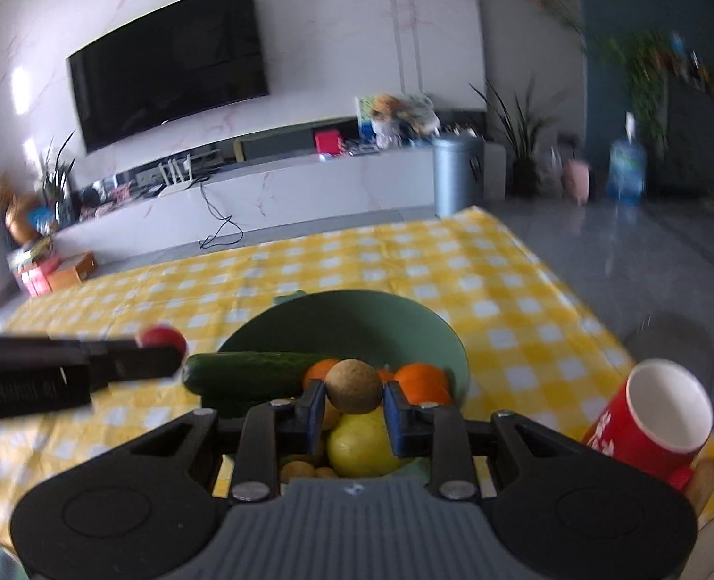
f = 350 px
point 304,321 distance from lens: 33 cm.
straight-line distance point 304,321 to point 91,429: 29 cm.
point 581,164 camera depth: 168 cm.
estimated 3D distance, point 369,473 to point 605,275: 136 cm.
